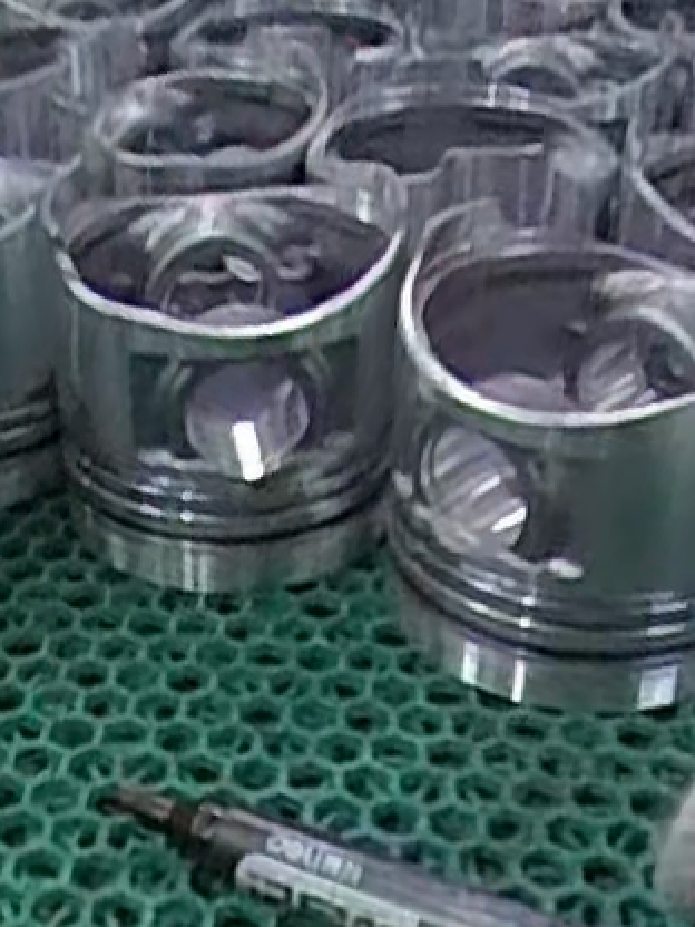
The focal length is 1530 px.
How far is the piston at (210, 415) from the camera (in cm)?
40.8
